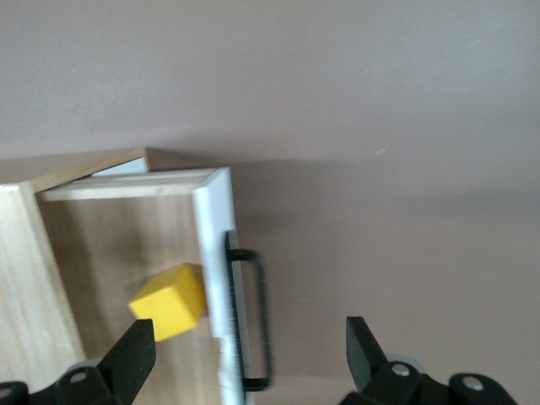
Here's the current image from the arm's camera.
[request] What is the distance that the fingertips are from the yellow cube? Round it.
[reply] 17 centimeters.
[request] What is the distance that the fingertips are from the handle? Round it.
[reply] 13 centimeters.
